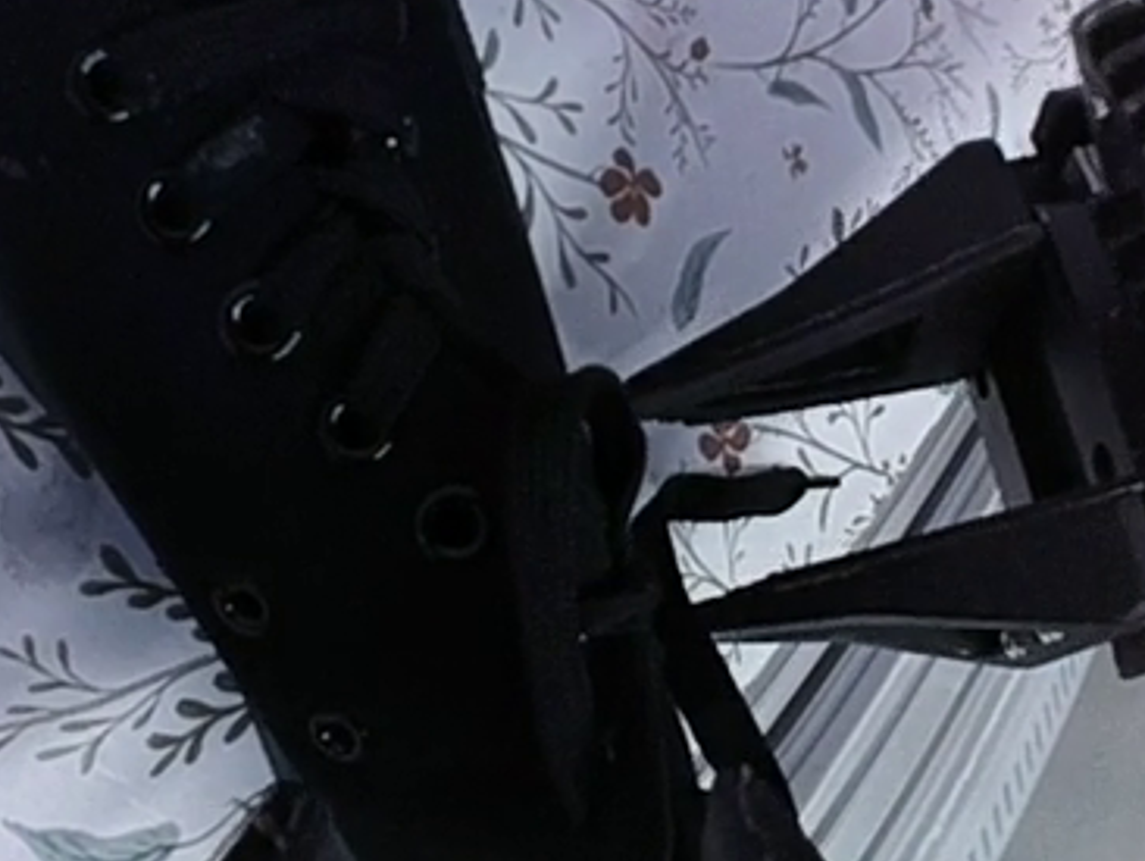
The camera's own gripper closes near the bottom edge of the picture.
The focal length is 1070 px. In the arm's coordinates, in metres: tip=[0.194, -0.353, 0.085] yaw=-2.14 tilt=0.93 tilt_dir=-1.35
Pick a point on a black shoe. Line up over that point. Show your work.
Black shoe: pixel (176, 61)
Where the gripper would land: (298, 743)
Gap right in the picture ≈ -0.024 m
Gap up in the picture ≈ 0.080 m
Picture right, in the arm's axes = (cos(yaw), sin(yaw)) = (cos(-2.14), sin(-2.14)) = (-0.539, -0.842)
Picture up, in the arm's axes = (-sin(yaw), cos(yaw)) = (0.842, -0.539)
Move = gap right · picture right + gap up · picture up = -0.024 · (-0.539, -0.842) + 0.080 · (0.842, -0.539) = (0.080, -0.023) m
Goal = tip + move = (0.194, -0.353) + (0.080, -0.023) = (0.274, -0.376) m
Distance to move = √(0.080² + (-0.023)²) = 0.083 m
Lined up already (within 0.02 m)? 0.083 ≥ 0.02, so no
